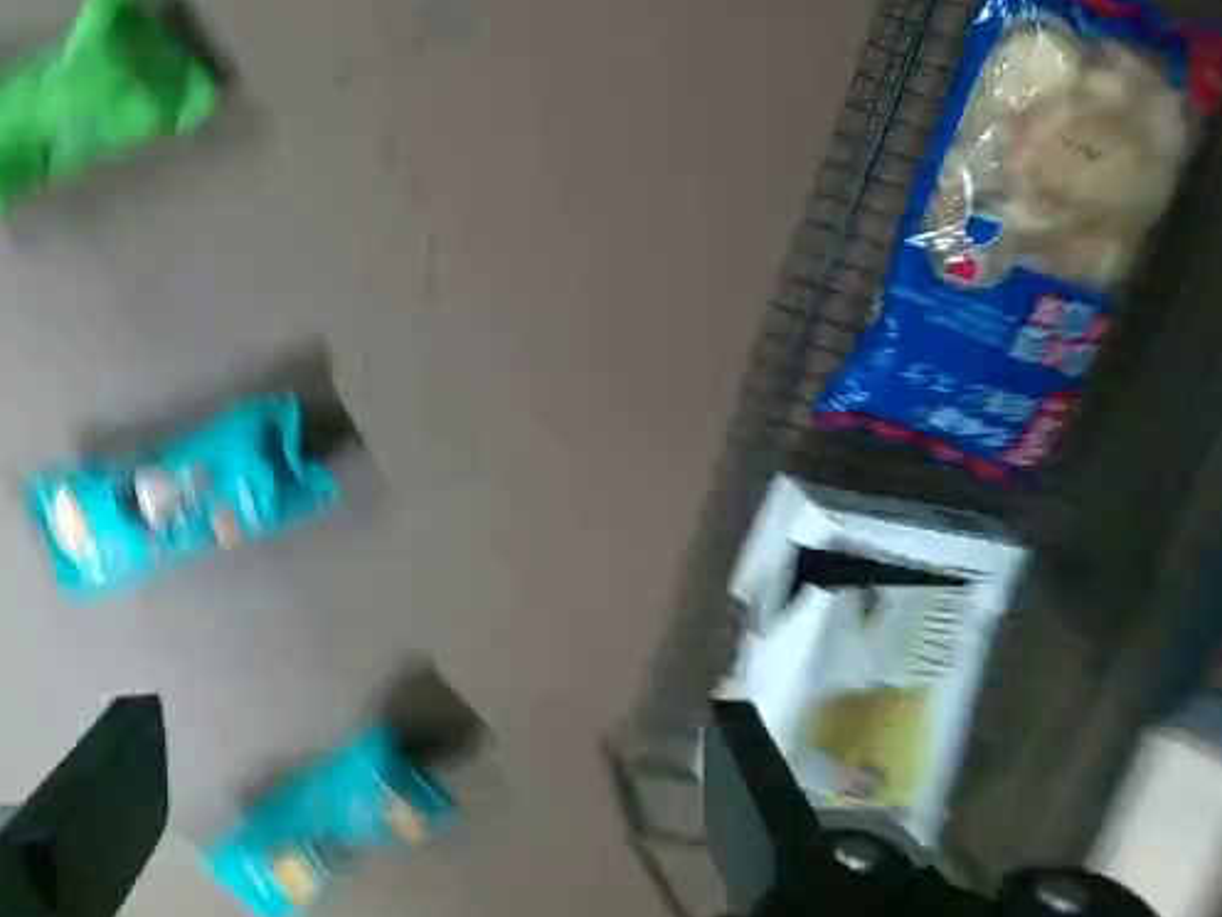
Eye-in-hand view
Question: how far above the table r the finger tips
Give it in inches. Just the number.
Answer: 10.9

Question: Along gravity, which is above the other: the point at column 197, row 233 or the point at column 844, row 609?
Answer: point at column 844, row 609

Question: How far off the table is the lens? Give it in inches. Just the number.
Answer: 16.4

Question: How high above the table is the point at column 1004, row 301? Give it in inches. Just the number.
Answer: 2.2

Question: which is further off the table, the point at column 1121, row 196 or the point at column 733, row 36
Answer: point at column 1121, row 196

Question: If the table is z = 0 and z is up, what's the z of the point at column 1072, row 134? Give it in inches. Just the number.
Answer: 1.7

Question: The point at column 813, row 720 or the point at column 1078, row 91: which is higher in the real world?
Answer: point at column 813, row 720

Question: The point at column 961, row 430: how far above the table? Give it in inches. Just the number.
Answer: 1.8

